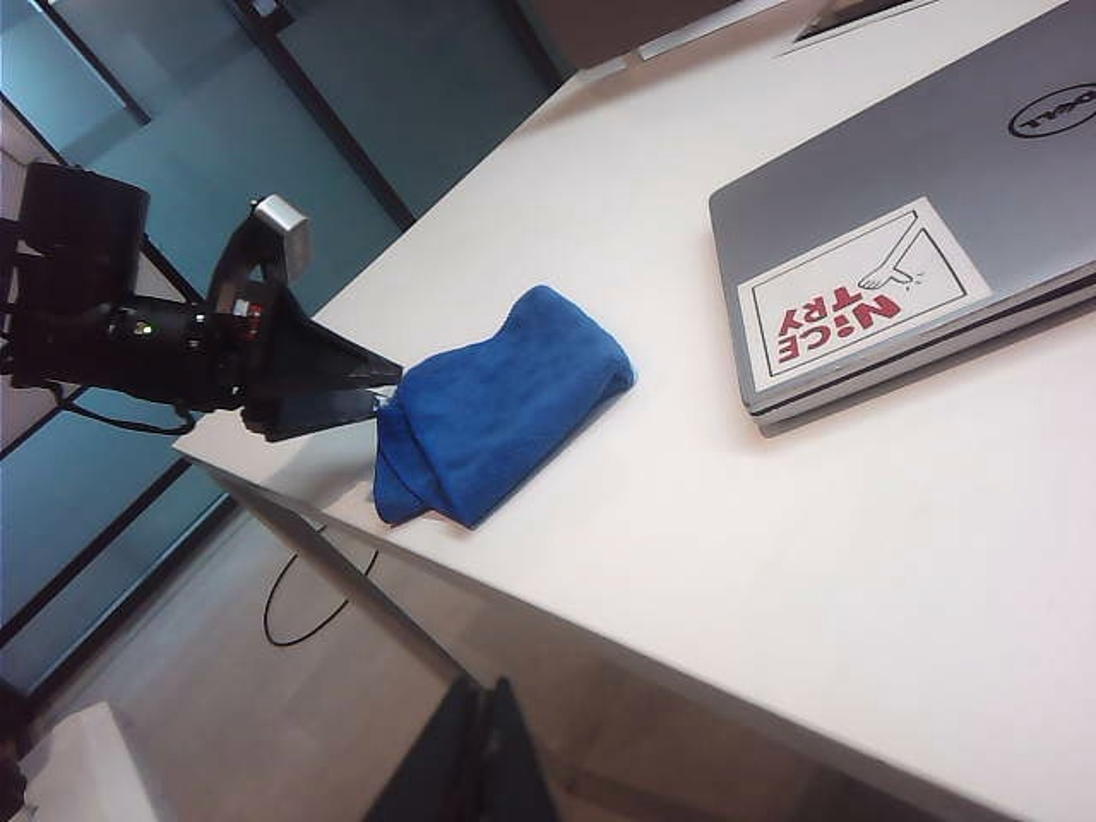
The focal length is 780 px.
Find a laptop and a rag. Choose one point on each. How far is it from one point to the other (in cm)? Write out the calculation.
Laptop: pixel (925, 257), depth ≈ 31.6 cm
Rag: pixel (499, 403), depth ≈ 45.3 cm
Difference in the image plane ≈ 19.1 cm
Depth difference = 45.3 − 31.6 = 13.7 cm
Total distance = √(difference in the image plane² + depth difference²) = √(19.1² + 13.7²) = 23.5 cm
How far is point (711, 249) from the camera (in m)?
0.477
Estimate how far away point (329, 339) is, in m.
0.441
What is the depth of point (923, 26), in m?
0.555
